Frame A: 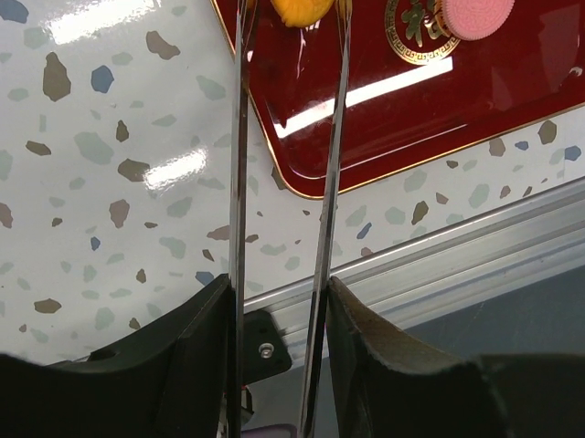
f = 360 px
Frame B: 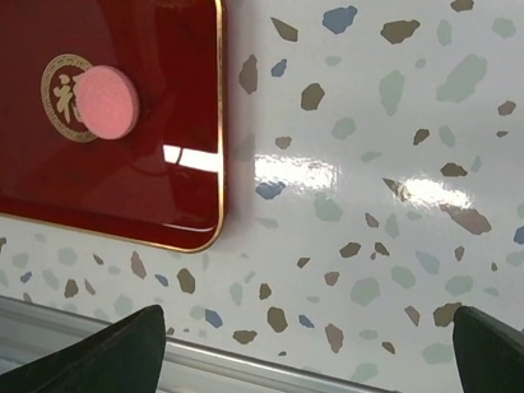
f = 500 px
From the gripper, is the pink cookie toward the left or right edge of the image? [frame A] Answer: Right
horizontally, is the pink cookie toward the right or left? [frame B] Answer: Left
